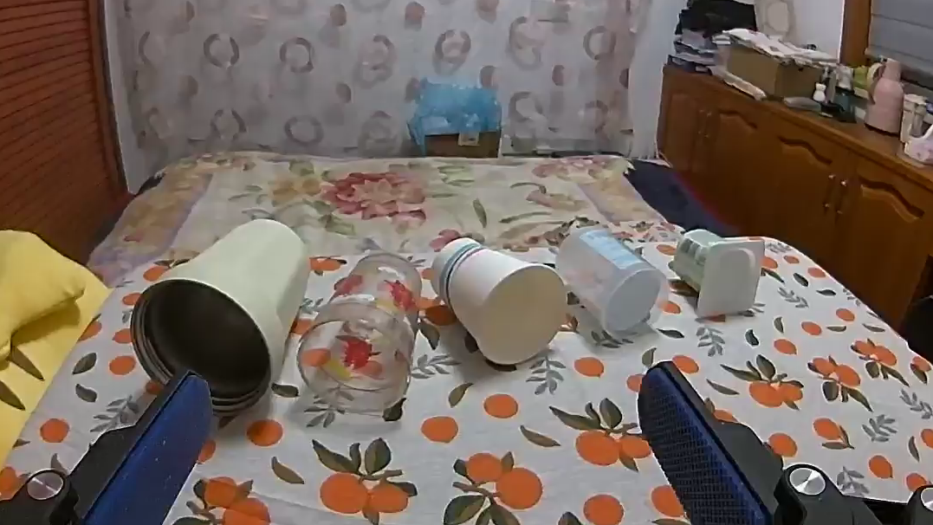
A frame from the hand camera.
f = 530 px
Which side, left or right, should the arm veer to avoid clipping the yellow plush toy at [20, 337]?
right
In image coordinates where x increases rightward, what sign, negative or positive, does the horizontal displacement from the yellow plush toy at [20, 337] to the white paper cup at [511, 302] have?
positive
